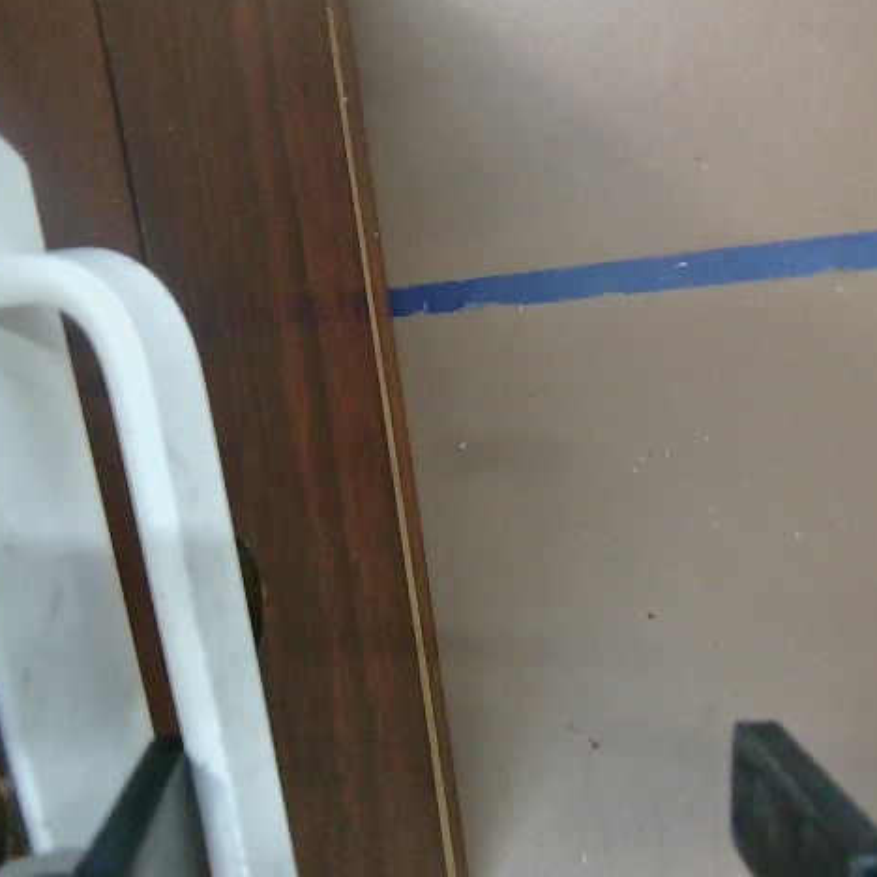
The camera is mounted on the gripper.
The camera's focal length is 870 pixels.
Question: For a straight-on approach to the long white handle at pixel 160,521, what lateral and vertical repositioning does the gripper need first (cm)? Number only. Count right and down as positive.
Answer: [-4.6, -4.9]

Question: Is the arm lined up on the drawer at pixel 227,259, give or take 5 centimetres?
Answer: No.

Question: How far into the scene is the long white handle at pixel 160,521, counting from the camera (cm)? Number only.
Answer: 12.4

